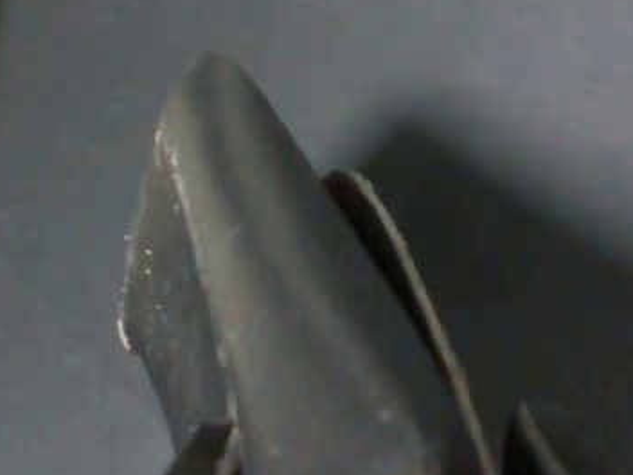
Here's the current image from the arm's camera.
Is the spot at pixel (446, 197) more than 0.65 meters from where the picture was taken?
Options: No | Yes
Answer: No
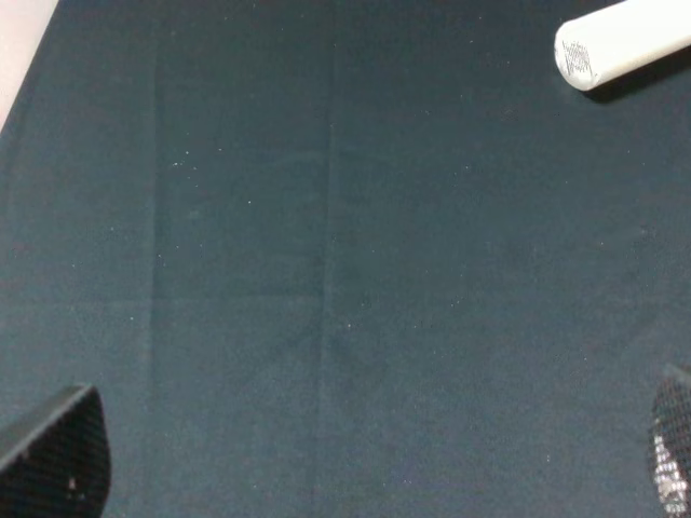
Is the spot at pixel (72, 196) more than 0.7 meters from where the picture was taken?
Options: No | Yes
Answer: No
